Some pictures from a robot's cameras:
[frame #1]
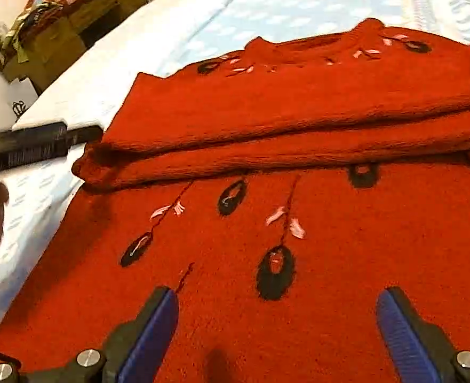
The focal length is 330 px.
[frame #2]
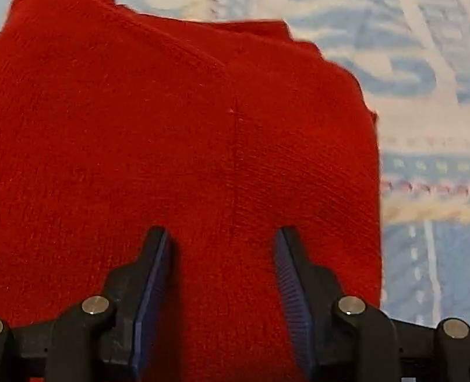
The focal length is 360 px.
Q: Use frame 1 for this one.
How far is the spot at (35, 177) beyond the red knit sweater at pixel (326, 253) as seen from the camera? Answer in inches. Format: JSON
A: {"answer_in": 10.3}
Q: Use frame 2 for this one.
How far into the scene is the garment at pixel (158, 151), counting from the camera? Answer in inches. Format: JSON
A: {"answer_in": 5.2}
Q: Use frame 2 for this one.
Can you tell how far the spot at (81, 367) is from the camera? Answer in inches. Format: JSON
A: {"answer_in": 2.3}
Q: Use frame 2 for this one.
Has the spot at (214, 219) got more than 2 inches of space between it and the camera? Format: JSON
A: {"answer": true}
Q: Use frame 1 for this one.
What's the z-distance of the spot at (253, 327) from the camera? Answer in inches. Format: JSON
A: {"answer_in": 5.2}
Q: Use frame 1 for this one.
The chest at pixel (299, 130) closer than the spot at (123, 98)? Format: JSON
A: {"answer": true}
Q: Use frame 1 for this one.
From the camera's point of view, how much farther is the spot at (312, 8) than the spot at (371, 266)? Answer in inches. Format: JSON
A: {"answer_in": 12.0}
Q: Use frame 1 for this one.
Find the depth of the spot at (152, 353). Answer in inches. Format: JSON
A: {"answer_in": 3.4}
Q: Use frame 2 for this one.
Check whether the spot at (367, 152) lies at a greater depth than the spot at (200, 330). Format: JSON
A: {"answer": true}
